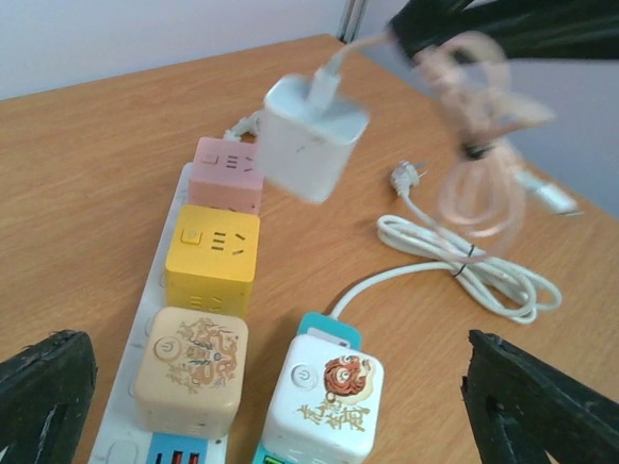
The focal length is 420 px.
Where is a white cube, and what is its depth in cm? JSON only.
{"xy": [326, 388], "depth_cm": 22.8}
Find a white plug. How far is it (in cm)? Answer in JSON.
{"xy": [310, 151], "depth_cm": 19.1}
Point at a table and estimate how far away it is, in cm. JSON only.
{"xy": [44, 222], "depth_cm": 38.3}
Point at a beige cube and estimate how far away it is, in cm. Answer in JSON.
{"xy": [192, 367], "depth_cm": 22.5}
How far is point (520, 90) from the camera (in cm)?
61.5
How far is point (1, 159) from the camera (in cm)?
42.9
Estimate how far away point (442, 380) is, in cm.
34.0
